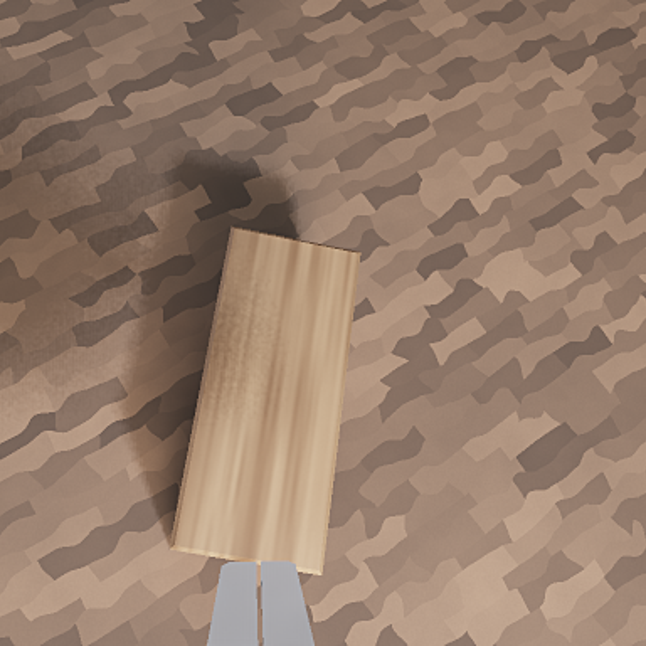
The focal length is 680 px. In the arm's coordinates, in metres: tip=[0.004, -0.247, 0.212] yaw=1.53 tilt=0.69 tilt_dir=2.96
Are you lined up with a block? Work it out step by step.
Block: pixel (270, 404)
Spot straight below the gripper: (217, 560)
Error right in the picture ≈ 0.011 m
Error up in the picture ≈ 0.045 m
Picture right, in the arm's axes = (cos(yaw), sin(yaw)) = (cos(1.53), sin(1.53)) = (0.041, 0.999)
Picture up, in the arm's axes = (-sin(yaw), cos(yaw)) = (-0.999, 0.041)
Move = error right * picture right + error up * picture up = 0.011 * (0.041, 0.999) + 0.045 * (-0.999, 0.041) = (-0.045, 0.013) m
Target = tip + move = (0.004, -0.247) + (-0.045, 0.013) = (-0.041, -0.234) m
Length of the move = sqrt((-0.045)^2 + 0.013^2) = 0.047 m
Lined up (within 0.02 m)? 0.047 >= 0.02, so no
